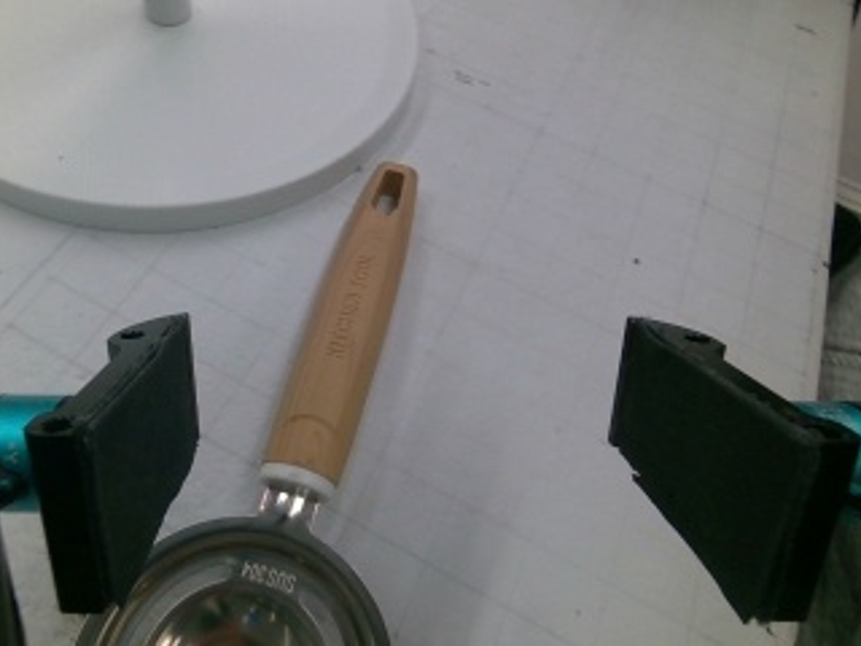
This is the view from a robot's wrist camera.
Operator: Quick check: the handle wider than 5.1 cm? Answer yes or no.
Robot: No
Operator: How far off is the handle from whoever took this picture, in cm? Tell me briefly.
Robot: Somewhere near 16 cm.
